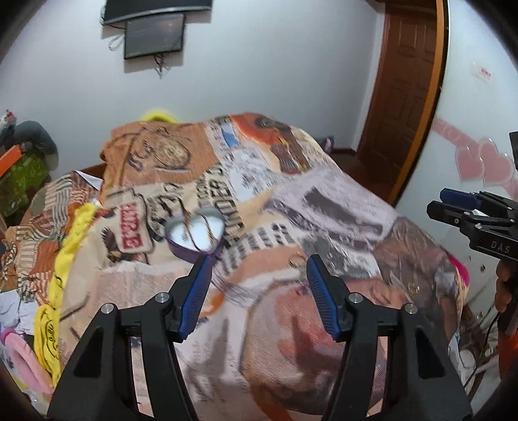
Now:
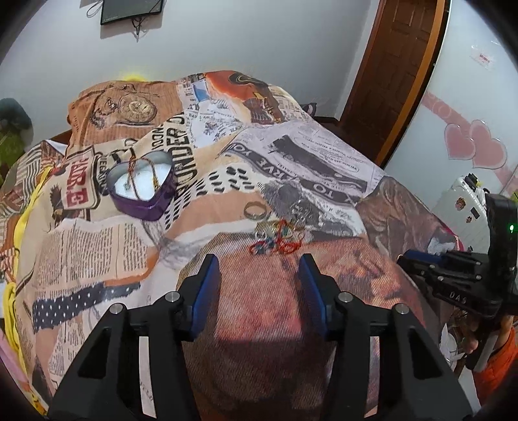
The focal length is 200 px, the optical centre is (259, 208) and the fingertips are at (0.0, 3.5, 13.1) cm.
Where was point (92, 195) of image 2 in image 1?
[147, 240]
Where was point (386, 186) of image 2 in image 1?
[399, 228]
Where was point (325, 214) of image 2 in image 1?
[349, 261]
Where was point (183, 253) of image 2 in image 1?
[248, 295]
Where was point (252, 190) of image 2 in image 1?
[293, 244]
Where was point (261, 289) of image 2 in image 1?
[307, 318]
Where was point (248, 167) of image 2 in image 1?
[288, 223]
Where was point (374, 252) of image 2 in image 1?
[384, 287]
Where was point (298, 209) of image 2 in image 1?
[328, 258]
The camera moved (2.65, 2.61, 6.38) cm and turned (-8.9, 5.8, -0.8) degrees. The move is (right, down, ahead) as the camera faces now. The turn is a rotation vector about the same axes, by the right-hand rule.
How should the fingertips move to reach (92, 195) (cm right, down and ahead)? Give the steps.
In image 1: (147, 240)
Lens distortion: too large to triangulate
Depth: about 21.8 cm
Right of the camera: about -24.8 cm
Down from the camera: about -2.0 cm
Offset = (right, down, depth) - fingertips = (-24.8, -2.0, 21.8) - (0.0, 3.5, 13.1) = (-24.8, -5.5, 8.7) cm
Between the fingers? no
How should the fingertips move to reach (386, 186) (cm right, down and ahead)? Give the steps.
In image 1: (399, 228)
Lens distortion: too large to triangulate
Depth: about 28.1 cm
Right of the camera: about 21.1 cm
Down from the camera: about -3.7 cm
Offset = (right, down, depth) - fingertips = (21.1, -3.7, 28.1) - (0.0, 3.5, 13.1) = (21.1, -7.2, 15.0) cm
Between the fingers? no
